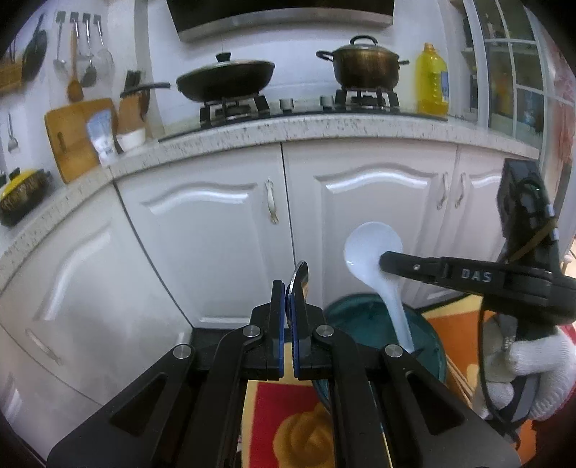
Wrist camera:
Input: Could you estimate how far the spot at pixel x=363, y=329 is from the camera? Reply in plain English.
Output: Somewhere near 18.5 centimetres.
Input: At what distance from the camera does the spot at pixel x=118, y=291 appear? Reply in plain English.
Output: About 44.7 centimetres.
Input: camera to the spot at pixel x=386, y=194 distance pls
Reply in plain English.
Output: Estimated at 48.7 centimetres.
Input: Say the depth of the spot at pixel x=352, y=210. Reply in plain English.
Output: The spot at pixel x=352, y=210 sits about 51.4 centimetres away.
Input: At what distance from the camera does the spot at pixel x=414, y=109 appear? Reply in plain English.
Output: Estimated at 80.6 centimetres.
